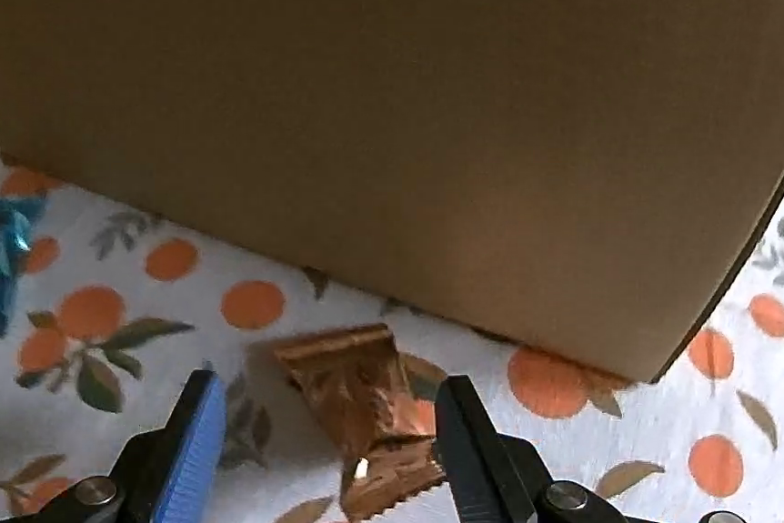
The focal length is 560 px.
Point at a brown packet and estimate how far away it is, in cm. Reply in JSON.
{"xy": [351, 376], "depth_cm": 15.3}
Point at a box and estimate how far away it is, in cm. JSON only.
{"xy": [517, 84], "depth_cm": 10.3}
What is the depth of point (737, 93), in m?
0.08
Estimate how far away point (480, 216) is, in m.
0.13
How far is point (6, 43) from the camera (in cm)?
17.4
